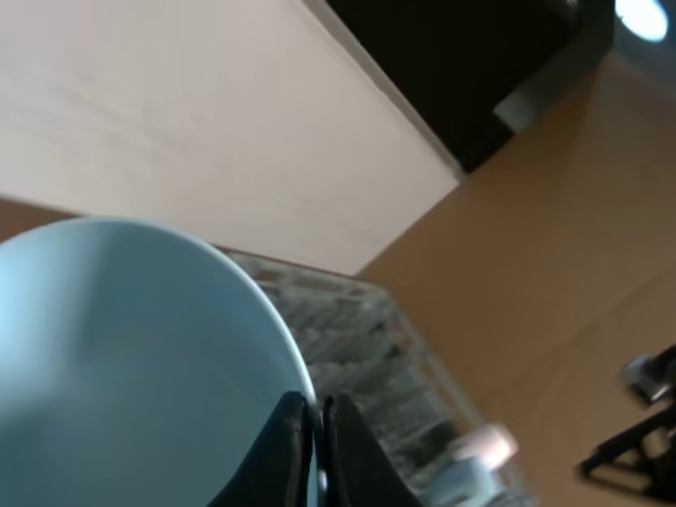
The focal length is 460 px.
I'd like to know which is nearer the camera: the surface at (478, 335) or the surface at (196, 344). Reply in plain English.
Of the surface at (478, 335) and the surface at (196, 344), the lower depth value goes to the surface at (196, 344).
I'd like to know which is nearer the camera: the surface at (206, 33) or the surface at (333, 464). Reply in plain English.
Of the surface at (206, 33) and the surface at (333, 464), the lower depth value goes to the surface at (333, 464).
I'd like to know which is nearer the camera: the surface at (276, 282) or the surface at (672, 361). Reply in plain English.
Of the surface at (276, 282) and the surface at (672, 361), the lower depth value goes to the surface at (672, 361).
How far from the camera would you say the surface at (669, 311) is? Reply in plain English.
The distance between the lens and the surface at (669, 311) is 87.4 cm.
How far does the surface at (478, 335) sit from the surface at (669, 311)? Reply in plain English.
distance from the surface at (669, 311) to the surface at (478, 335) is roughly 35.6 cm
